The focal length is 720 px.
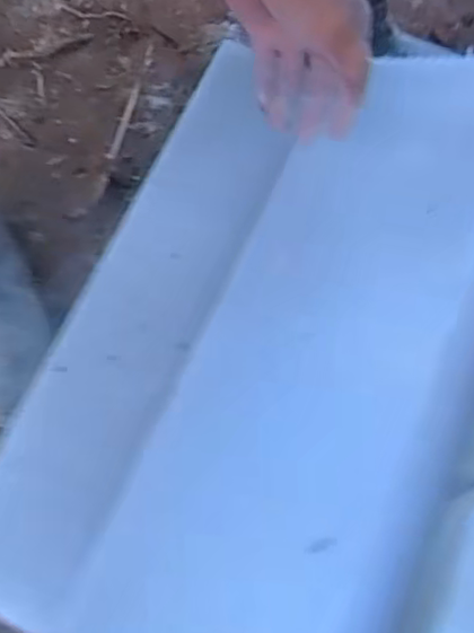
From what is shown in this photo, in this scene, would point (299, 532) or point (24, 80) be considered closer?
point (299, 532)

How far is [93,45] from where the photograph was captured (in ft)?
2.903

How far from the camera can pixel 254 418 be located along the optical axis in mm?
539

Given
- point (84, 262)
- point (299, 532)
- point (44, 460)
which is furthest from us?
point (84, 262)

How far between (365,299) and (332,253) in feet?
0.174

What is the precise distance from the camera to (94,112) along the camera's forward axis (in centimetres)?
86.4

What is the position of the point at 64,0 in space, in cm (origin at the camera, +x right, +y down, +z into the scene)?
(-22.7, -42.0, 90.8)

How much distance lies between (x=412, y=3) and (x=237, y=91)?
0.355m

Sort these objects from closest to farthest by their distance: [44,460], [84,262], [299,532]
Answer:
[299,532]
[44,460]
[84,262]

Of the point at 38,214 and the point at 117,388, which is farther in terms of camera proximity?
the point at 38,214

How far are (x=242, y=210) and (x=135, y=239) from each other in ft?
0.388

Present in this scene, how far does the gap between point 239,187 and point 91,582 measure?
0.343 m

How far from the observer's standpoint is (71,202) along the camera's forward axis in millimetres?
839

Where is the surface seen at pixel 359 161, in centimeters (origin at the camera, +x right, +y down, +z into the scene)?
(10.5, -13.5, 60.2)

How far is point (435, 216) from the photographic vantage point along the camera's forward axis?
538 mm

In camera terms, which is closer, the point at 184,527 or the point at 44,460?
the point at 184,527

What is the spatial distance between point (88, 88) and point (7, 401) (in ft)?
1.315

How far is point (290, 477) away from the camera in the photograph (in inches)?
20.16

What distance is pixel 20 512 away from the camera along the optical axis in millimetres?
637

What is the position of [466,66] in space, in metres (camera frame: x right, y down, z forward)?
(0.193, -0.212, 0.576)

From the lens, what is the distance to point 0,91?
2.922ft

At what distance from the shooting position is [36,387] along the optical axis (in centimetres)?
67.9

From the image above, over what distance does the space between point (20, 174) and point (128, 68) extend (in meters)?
0.188
